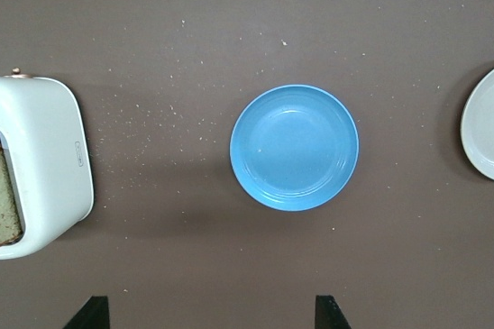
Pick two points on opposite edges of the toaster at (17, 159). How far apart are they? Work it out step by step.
Actual size ≈ 21.4 cm
Opposite edges: (4, 77), (33, 252)
Size in the image = √((33 - 4)² + (252 - 77)²) = 177 px
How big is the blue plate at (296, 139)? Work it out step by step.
Actual size ≈ 19.7 cm
Opposite edges: (230, 147), (358, 147)
Size in the image = 358 - 230 = 128 px
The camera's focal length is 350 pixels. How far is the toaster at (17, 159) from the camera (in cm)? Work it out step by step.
Distance = focal length × actual size / size in the image = 350 × 21.4 / 177 = 42.3 cm
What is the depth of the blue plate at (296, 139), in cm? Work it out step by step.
Distance = focal length × actual size / size in the image = 350 × 19.7 / 128 = 53.9 cm
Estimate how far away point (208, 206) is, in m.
0.585
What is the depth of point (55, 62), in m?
0.532
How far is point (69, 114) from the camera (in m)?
0.504
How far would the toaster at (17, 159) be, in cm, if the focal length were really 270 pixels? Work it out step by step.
Distance = focal length × actual size / size in the image = 270 × 21.4 / 177 = 32.6 cm
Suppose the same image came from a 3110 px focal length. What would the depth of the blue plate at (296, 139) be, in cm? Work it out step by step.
Distance = focal length × actual size / size in the image = 3110 × 19.7 / 128 = 478.6 cm
